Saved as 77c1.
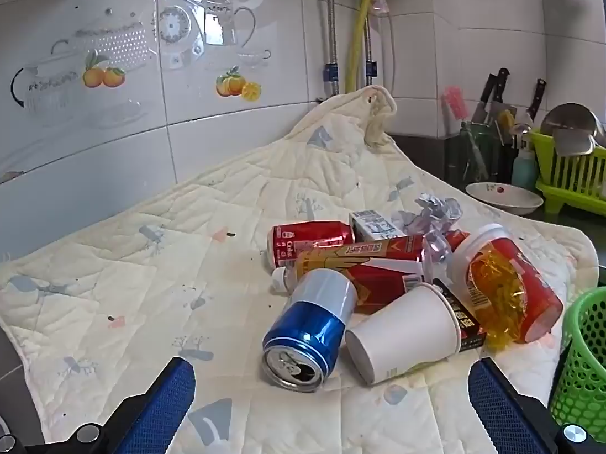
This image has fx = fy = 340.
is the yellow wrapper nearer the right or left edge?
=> right
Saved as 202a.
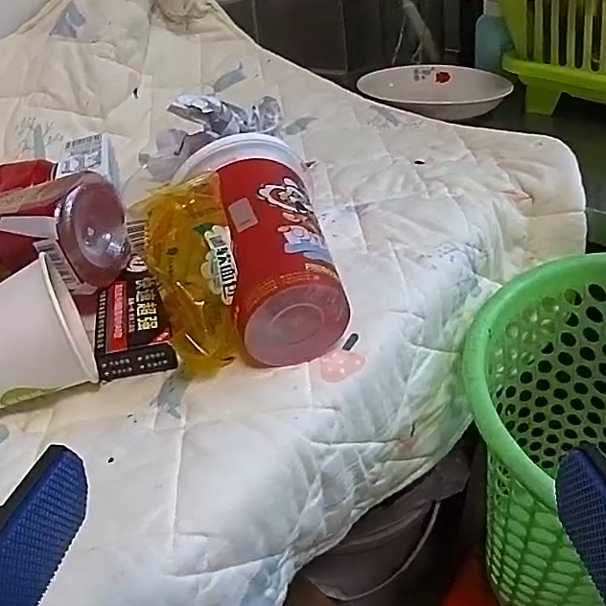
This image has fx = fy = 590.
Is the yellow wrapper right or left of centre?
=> left
